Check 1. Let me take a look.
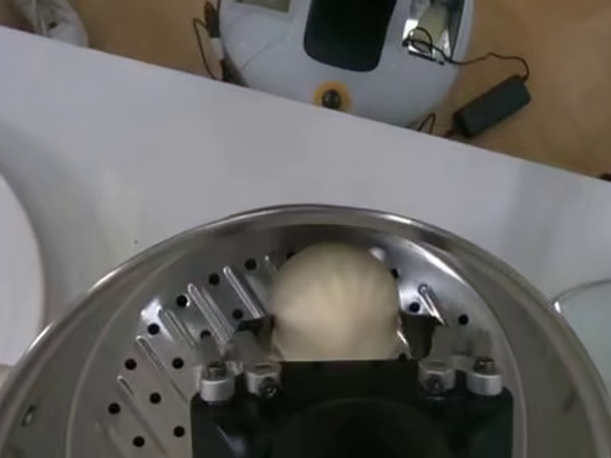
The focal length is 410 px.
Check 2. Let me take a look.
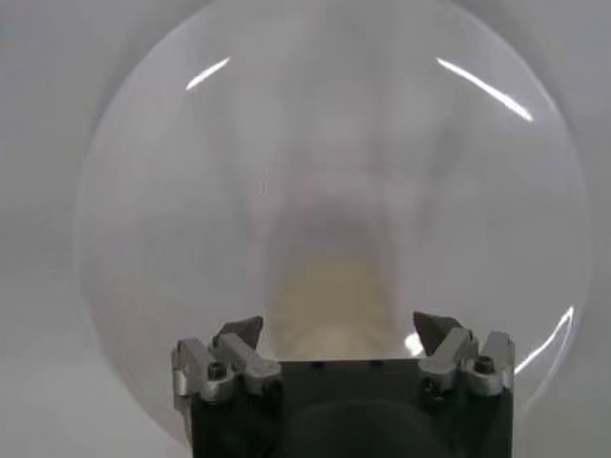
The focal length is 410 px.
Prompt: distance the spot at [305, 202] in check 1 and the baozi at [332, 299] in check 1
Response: about 17.4 centimeters

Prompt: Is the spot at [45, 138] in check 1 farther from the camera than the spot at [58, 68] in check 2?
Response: yes

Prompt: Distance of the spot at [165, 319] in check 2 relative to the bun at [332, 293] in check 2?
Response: about 10.8 centimeters

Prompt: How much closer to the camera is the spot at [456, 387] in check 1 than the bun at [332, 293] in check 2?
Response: 12.4 centimeters

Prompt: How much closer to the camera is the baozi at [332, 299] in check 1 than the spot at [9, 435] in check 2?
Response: 3.6 centimeters

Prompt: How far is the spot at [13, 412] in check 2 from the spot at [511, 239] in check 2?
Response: about 34.5 centimeters

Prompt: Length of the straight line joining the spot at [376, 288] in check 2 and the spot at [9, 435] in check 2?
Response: about 25.7 centimeters

